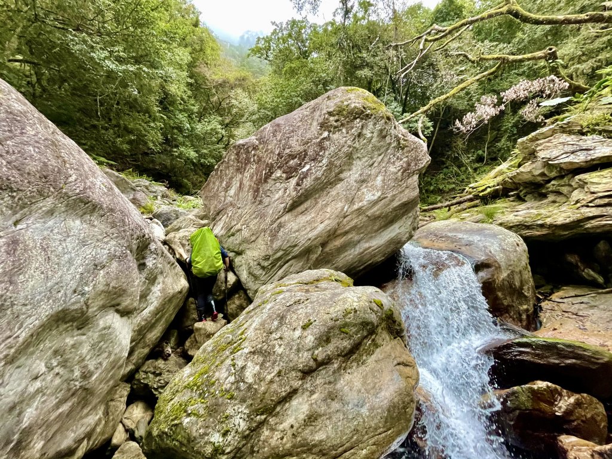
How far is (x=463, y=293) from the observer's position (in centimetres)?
777

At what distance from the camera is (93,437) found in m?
4.11

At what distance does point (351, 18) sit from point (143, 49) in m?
15.1

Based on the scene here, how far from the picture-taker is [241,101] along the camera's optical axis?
78.7 ft

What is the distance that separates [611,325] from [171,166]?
23.9m

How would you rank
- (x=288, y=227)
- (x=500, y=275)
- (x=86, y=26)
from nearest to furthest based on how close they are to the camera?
(x=288, y=227) < (x=500, y=275) < (x=86, y=26)

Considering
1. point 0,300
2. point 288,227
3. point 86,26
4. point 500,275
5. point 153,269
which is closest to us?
point 0,300

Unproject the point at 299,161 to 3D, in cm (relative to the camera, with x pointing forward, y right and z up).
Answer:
(682, -17, 172)

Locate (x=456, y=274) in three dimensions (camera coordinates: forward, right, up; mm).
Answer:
(8086, 4543, -1358)

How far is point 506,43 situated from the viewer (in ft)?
65.1

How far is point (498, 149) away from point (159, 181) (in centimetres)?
2522

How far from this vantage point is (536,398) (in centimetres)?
473

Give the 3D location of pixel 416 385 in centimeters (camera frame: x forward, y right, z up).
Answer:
(450, 186, -261)

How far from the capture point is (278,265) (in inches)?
264

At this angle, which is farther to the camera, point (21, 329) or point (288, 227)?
point (288, 227)

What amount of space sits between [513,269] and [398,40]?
18156mm

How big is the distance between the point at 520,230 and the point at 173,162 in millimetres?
21285

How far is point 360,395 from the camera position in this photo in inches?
152

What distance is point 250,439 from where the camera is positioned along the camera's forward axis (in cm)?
335

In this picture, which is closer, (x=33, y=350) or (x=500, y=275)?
(x=33, y=350)

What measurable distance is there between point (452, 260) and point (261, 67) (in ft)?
159

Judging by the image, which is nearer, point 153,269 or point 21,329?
point 21,329

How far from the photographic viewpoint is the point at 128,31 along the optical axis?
1147 centimetres
